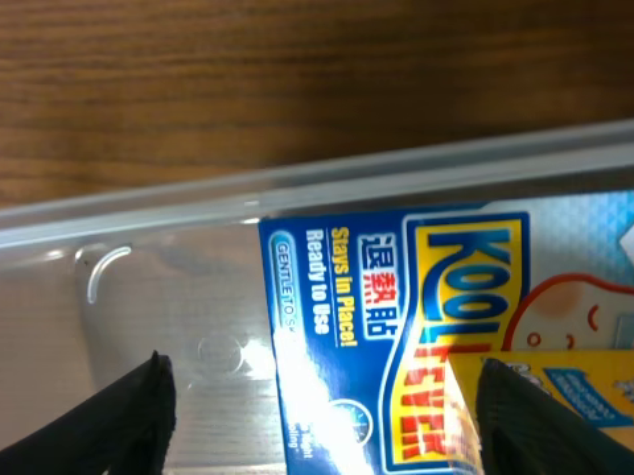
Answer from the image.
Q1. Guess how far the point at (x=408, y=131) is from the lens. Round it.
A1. 17 centimetres.

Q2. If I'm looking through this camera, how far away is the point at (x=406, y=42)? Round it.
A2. 17 centimetres.

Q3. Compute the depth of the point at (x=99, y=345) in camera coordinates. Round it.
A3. 20 centimetres.

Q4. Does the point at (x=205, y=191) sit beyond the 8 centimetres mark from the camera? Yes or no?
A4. Yes.

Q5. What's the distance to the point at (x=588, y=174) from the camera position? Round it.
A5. 17 centimetres.

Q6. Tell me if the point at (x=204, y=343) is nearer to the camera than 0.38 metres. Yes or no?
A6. Yes.

